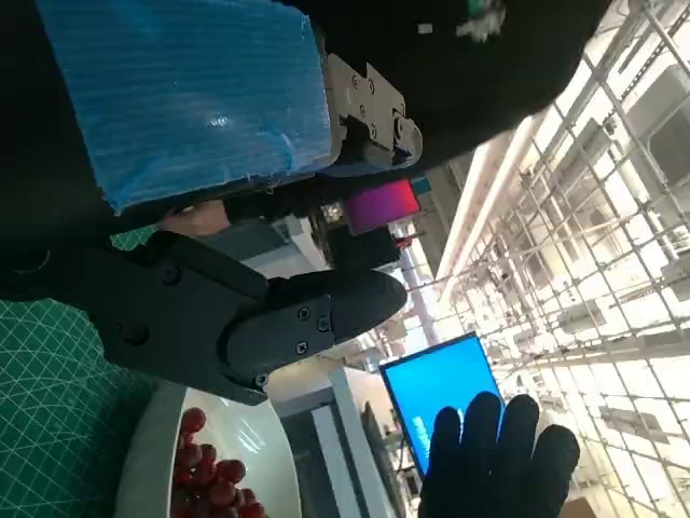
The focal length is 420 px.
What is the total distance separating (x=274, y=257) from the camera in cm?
191.4

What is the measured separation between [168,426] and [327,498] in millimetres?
1282

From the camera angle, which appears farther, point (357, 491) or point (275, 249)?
point (275, 249)

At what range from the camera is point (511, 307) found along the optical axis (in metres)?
5.414

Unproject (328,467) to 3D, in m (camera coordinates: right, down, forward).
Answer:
(-0.050, 0.666, 1.362)

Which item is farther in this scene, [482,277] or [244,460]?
[482,277]

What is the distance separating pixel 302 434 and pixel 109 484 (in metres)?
1.300

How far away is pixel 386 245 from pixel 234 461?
81.90 inches

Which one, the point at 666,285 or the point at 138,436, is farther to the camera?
the point at 666,285

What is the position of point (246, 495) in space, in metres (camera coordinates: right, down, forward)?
(-0.081, 0.194, 0.348)

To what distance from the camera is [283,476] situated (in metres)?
0.462

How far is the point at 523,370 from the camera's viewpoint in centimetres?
543.7

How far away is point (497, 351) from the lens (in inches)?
213.01

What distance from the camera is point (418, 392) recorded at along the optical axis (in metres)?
1.492

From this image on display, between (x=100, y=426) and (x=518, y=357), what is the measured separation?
18.832 ft

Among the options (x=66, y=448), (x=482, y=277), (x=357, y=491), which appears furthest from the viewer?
(x=482, y=277)

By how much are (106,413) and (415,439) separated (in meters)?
1.330

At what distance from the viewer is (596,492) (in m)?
5.234

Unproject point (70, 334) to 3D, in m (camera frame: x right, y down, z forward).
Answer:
(-0.181, 0.048, 0.278)

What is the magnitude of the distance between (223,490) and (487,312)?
550.0 cm

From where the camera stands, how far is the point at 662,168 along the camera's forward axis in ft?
9.563

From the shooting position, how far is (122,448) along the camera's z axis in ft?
0.973

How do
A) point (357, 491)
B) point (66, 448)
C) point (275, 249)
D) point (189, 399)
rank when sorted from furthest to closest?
point (275, 249) → point (357, 491) → point (189, 399) → point (66, 448)
